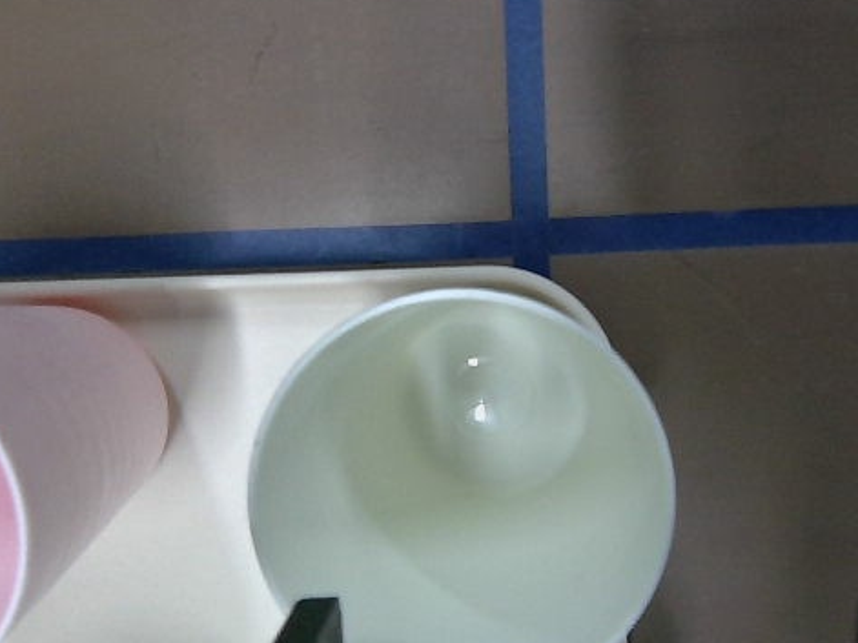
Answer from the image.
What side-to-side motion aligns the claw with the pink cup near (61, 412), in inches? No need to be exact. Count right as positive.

-4

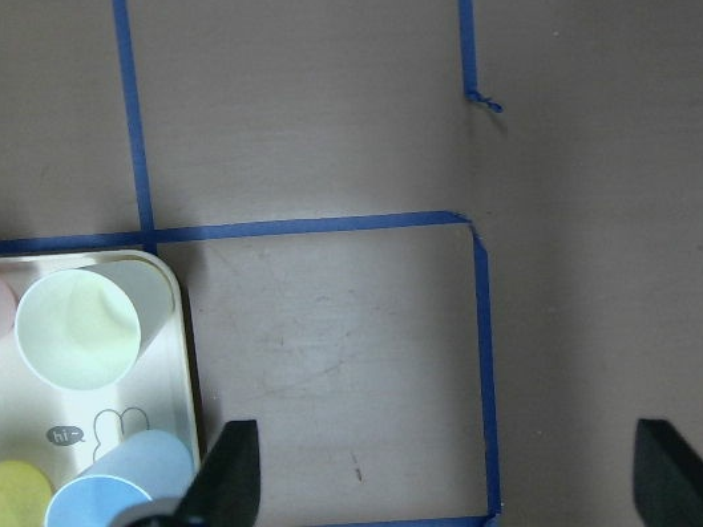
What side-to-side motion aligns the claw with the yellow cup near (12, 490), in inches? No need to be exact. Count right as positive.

-11

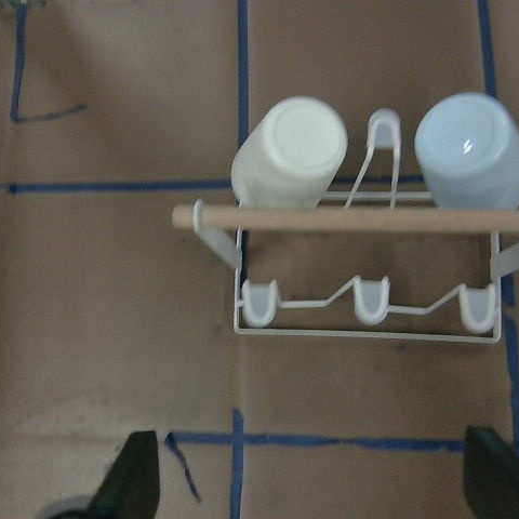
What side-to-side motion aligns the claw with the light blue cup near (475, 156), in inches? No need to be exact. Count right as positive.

+5

